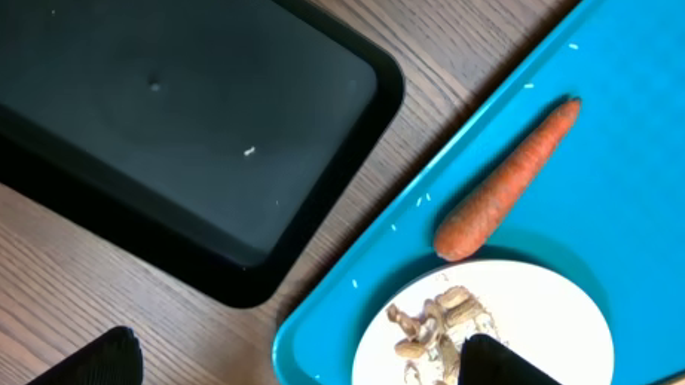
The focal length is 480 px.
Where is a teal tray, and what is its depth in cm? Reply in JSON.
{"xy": [642, 216], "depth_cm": 33.1}
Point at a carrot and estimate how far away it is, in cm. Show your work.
Position in the image: (473, 220)
Opposite edges: (442, 256), (580, 102)
Size in the image = sqrt((580 - 442)^2 + (256 - 102)^2) = 207 px
Actual size ≈ 12.8 cm
Distance from the camera = focal length * actual size / size in the image = 480 * 12.8 / 207 = 29.7 cm
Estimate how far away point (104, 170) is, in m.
0.33
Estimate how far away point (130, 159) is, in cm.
32.5
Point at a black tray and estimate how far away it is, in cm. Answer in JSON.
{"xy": [100, 60], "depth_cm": 30.7}
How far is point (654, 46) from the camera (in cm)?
30.0
